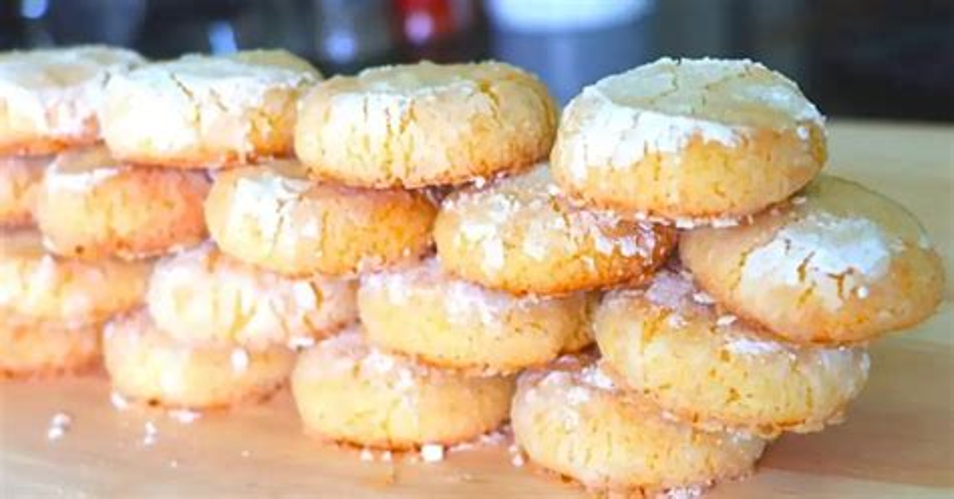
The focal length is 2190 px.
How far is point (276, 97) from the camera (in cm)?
43.8
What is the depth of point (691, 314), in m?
0.393
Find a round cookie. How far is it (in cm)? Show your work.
Position in the image: (689, 141)
Opposite edges: (554, 147), (824, 133)
Apparent span = √((824 − 554)² + (147 − 133)²) = 270 px
Real span ≈ 4.7 cm
Distance from the camera = focal length × real span ÷ apparent span = 2190 × 4.7 ÷ 270 = 38.1 cm
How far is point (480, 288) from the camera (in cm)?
41.3
